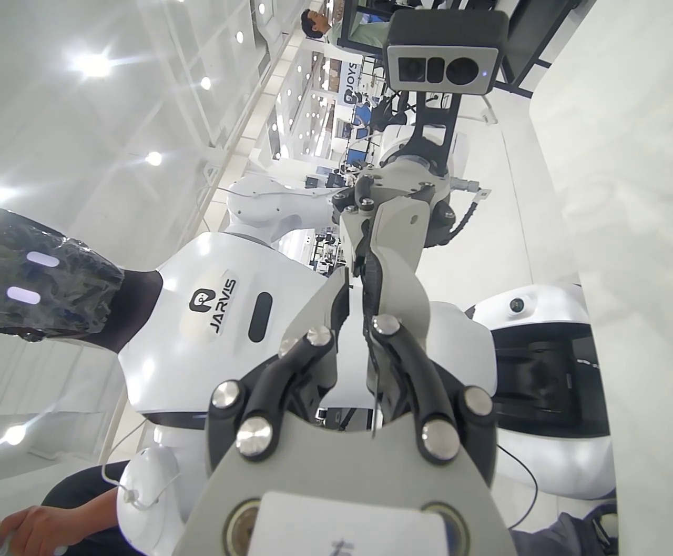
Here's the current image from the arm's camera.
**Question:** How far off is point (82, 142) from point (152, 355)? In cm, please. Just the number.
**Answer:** 359.9

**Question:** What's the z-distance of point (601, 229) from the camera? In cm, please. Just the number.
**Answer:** 29.8

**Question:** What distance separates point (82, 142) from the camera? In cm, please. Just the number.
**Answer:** 241.5

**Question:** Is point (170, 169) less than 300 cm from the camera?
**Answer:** No

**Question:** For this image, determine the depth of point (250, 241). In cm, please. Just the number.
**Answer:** 41.1

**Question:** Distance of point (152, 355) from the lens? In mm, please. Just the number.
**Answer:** 316

